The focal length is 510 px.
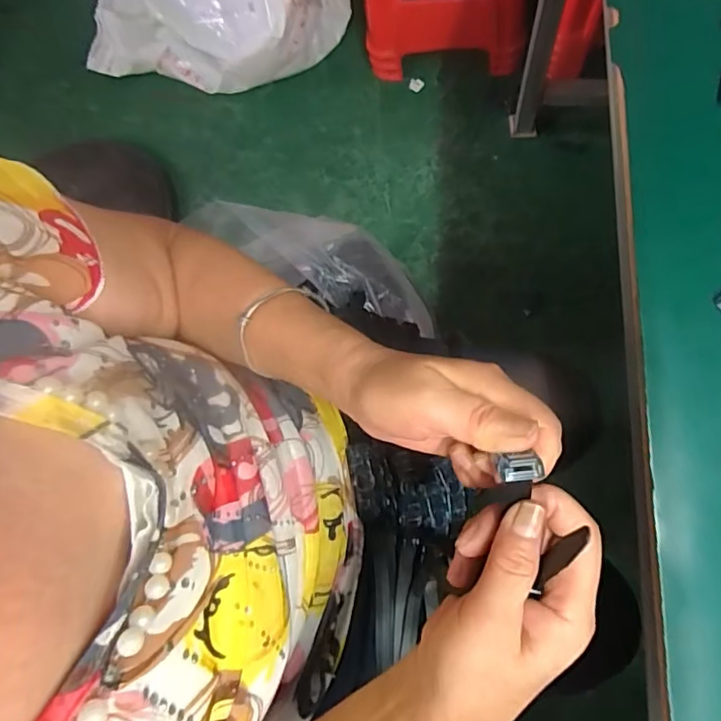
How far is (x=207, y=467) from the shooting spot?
0.295 metres

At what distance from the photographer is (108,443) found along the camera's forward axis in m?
0.244

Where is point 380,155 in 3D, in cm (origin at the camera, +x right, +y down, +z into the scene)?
(5.6, -50.5, 120.1)

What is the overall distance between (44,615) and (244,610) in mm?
104

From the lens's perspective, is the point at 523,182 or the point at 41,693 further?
the point at 523,182

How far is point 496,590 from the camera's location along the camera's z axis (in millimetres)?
221

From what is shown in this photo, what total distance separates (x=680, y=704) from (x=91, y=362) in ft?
1.211

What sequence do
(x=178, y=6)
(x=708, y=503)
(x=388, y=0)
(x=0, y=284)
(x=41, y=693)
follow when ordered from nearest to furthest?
(x=41, y=693) → (x=0, y=284) → (x=708, y=503) → (x=388, y=0) → (x=178, y=6)

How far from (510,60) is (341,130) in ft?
1.467

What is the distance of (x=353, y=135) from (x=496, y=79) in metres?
0.384

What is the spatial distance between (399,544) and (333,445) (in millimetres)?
105

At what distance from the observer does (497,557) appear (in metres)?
0.227

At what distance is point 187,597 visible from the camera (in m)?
0.260

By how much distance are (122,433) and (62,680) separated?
9.0 centimetres

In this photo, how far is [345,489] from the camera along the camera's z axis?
1.415 ft

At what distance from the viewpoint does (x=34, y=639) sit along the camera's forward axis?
0.208 meters

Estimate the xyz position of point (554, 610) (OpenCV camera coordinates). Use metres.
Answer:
(0.086, 0.106, 0.223)

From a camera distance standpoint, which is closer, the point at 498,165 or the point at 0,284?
the point at 0,284

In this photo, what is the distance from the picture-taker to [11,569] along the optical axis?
206 mm

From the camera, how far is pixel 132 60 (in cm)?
134.9

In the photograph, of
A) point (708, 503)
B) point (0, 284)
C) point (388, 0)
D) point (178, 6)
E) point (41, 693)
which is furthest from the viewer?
point (178, 6)

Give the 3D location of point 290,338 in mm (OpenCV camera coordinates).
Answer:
(-38, -15, 309)
